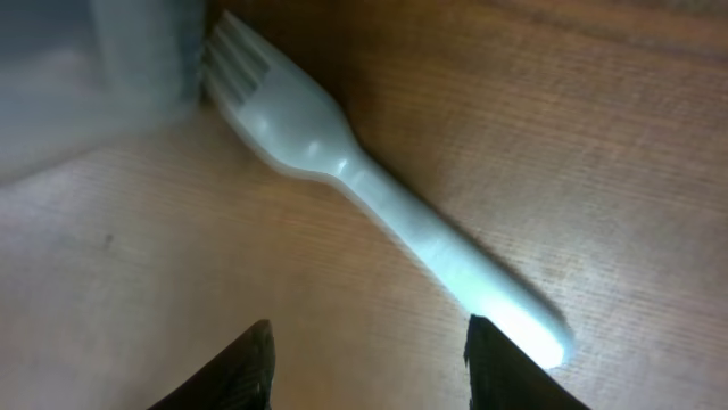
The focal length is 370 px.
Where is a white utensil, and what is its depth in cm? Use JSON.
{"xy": [284, 115], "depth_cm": 11.0}
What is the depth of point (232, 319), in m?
0.15
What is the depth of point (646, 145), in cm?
10.7
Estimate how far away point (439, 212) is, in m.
0.12
